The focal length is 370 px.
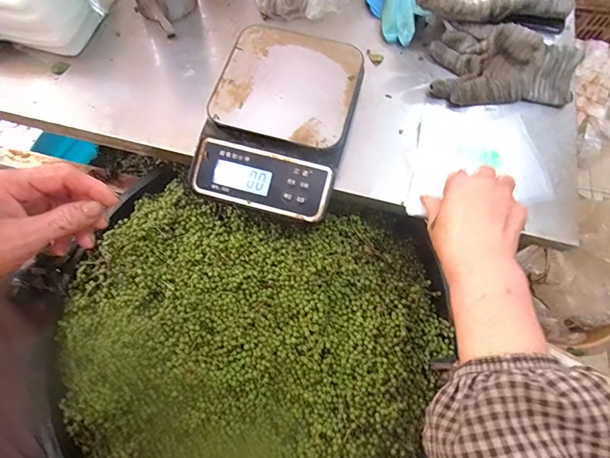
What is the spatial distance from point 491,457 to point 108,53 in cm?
58.3

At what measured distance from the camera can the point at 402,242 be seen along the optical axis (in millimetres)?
478

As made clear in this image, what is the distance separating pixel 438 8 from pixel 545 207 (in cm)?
26.5

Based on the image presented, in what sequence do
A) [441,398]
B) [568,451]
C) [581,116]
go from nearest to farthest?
1. [568,451]
2. [441,398]
3. [581,116]

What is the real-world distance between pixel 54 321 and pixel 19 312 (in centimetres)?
3.4

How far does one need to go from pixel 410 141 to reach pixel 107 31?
0.432 metres

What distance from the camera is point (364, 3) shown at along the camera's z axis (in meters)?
0.519

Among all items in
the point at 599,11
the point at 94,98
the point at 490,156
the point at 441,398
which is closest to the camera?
the point at 441,398

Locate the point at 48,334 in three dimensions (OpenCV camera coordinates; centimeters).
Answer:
(-28.1, 11.6, 40.1)

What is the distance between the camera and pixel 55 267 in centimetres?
39.6

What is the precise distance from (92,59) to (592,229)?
86.4 centimetres

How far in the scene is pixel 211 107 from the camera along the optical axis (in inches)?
15.07

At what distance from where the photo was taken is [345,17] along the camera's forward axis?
0.504 m

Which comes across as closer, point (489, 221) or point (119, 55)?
point (489, 221)

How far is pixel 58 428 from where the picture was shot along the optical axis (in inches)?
14.97

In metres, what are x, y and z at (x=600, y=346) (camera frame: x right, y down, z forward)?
(0.538, 0.213, 0.666)

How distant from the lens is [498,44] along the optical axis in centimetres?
45.8

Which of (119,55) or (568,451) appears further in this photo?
(119,55)

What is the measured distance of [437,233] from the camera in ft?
1.056

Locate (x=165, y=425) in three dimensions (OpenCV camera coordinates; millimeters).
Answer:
(-135, 190, 354)

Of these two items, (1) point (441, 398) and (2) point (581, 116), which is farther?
(2) point (581, 116)

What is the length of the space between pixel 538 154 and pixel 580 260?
34.7cm

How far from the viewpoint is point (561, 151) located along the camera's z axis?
43.2 centimetres
